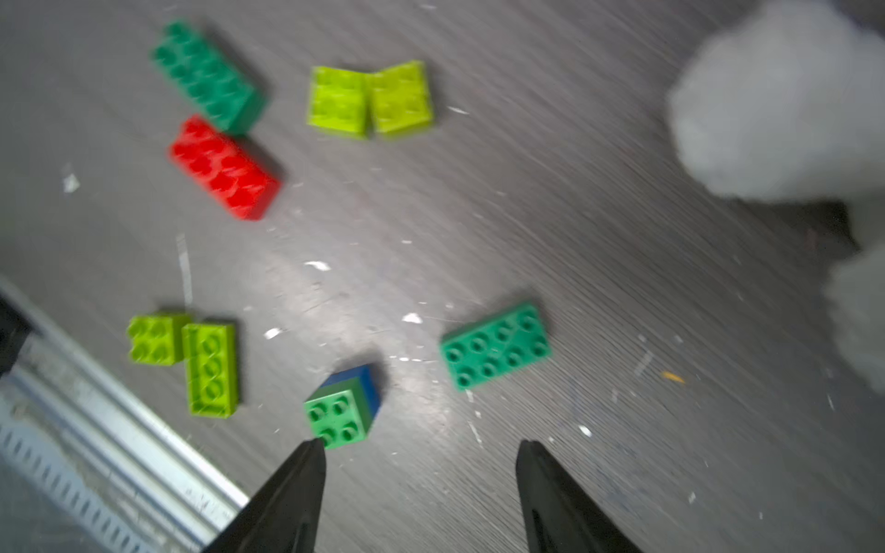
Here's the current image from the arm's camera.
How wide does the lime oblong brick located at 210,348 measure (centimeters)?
3.8cm.
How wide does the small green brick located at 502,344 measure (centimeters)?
3.3cm.
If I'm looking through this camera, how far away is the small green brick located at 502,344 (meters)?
0.191m.
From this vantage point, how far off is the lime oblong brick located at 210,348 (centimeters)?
23.0cm.
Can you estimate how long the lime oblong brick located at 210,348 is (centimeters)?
6.5cm.
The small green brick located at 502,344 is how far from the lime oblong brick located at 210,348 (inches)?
8.3in.
